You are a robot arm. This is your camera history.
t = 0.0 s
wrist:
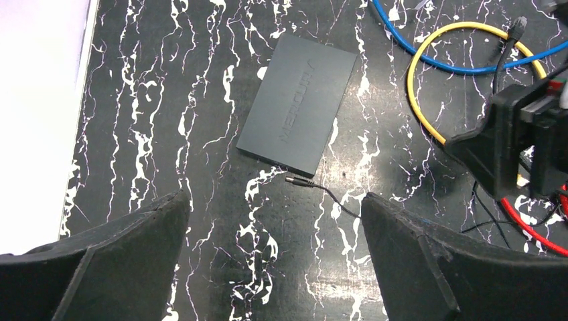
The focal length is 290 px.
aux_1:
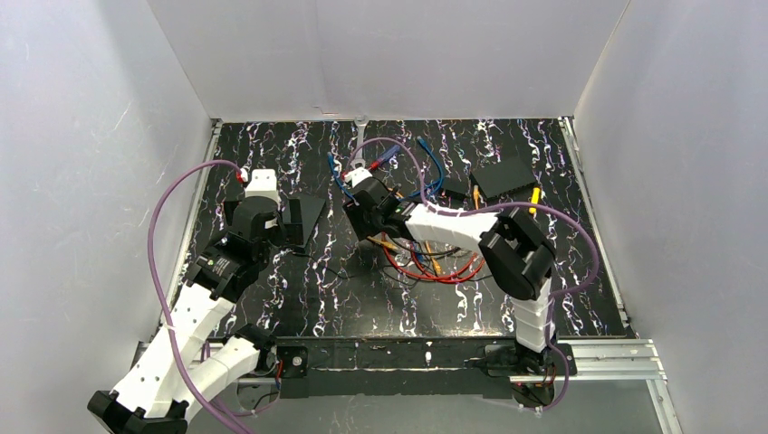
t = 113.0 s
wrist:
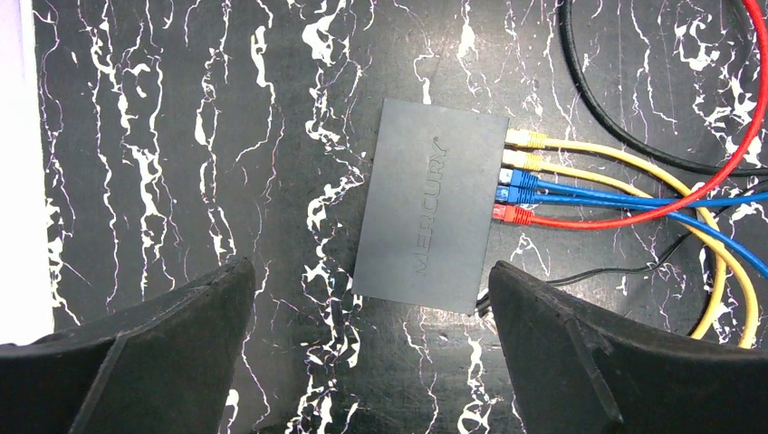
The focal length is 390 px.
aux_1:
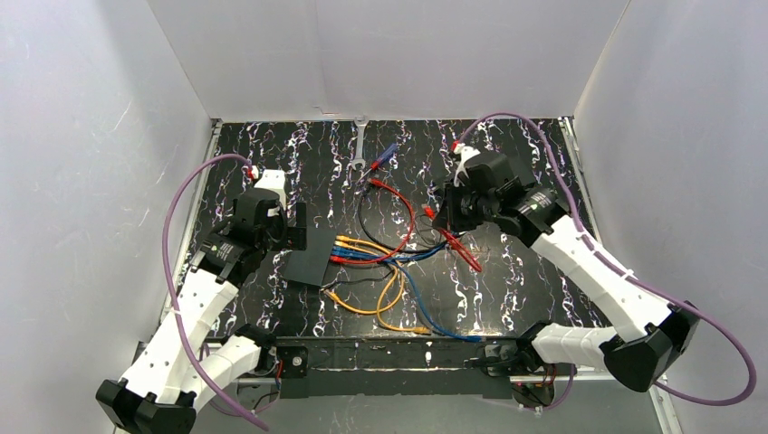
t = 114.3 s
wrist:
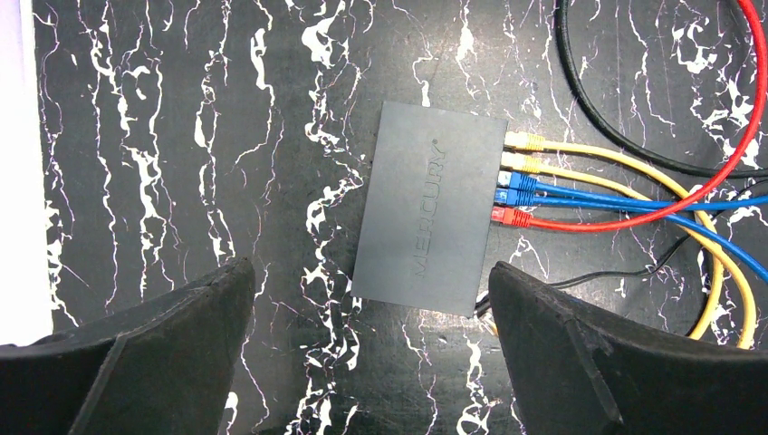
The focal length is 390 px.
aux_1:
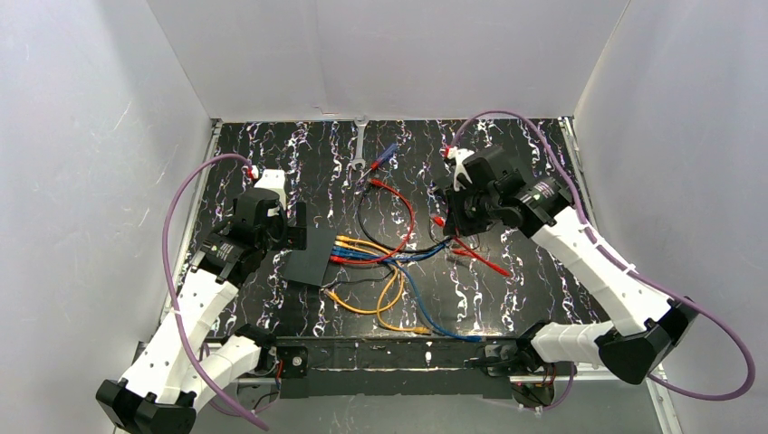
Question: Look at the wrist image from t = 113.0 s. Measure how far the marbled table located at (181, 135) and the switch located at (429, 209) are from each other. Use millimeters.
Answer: 226

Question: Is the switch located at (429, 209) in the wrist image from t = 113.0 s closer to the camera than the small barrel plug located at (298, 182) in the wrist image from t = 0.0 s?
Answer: yes

